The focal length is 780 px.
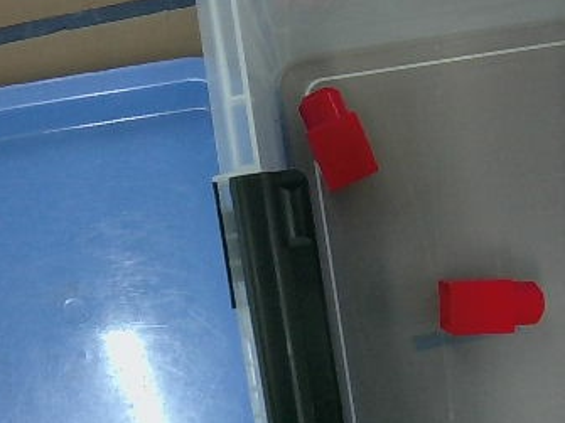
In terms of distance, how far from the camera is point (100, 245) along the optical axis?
488 millimetres

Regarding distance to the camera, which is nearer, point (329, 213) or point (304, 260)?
point (304, 260)

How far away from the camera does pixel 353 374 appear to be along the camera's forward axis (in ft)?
1.589

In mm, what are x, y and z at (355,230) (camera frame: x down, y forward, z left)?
(12, 485, -45)

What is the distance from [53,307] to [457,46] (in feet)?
0.979

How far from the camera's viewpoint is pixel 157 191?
0.489 metres

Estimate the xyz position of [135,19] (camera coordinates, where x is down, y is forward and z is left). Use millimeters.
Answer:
(-118, 491, 90)

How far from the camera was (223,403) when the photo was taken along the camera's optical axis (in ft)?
1.597

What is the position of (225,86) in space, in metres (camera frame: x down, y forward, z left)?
(-0.051, 0.323, 0.023)

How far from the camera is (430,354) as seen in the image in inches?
19.08

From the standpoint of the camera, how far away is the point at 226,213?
0.328 meters

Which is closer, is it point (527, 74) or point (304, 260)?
point (304, 260)

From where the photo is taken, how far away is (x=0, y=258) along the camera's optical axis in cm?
48.8

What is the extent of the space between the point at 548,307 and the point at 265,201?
251mm

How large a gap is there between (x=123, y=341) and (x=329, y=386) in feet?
0.673

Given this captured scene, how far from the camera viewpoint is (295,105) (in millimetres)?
485

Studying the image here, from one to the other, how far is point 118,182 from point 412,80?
19.2cm

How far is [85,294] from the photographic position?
48.8cm

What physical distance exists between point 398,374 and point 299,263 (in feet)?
0.638

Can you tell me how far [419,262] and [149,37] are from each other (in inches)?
8.56

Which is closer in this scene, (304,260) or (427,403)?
(304,260)
